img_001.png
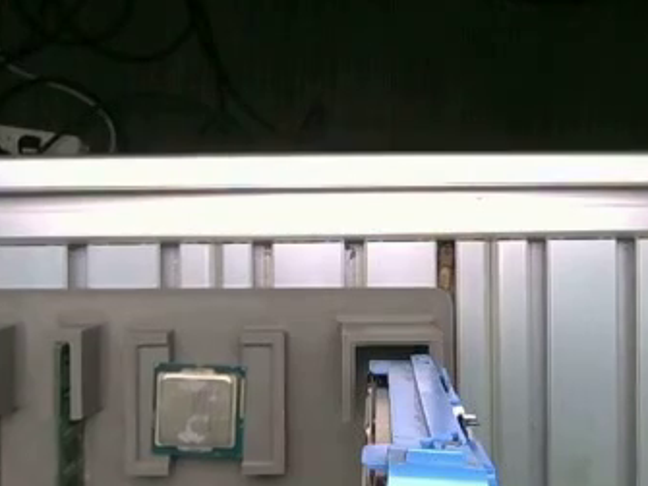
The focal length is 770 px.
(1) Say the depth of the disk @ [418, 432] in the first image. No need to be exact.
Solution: Roughly 172 mm
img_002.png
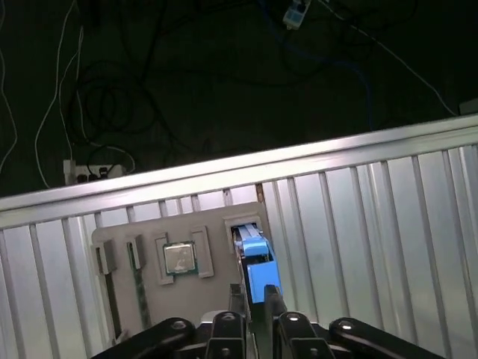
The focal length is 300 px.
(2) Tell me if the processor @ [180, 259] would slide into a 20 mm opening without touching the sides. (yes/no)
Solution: No
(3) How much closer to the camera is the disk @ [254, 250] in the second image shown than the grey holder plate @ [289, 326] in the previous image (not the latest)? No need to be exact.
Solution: 121 mm
